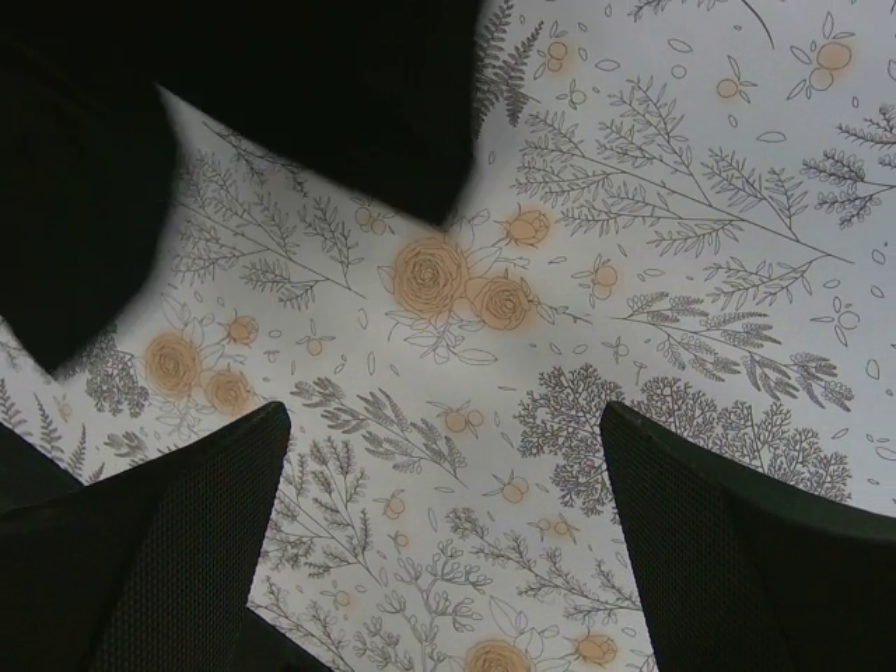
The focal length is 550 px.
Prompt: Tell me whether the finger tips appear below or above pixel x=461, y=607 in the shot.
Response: above

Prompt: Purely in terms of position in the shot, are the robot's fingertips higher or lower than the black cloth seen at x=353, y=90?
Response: lower

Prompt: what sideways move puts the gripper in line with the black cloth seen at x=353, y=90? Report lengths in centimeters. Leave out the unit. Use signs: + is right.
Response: -4.9

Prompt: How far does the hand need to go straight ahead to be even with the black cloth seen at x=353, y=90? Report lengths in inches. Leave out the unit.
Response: 7.9

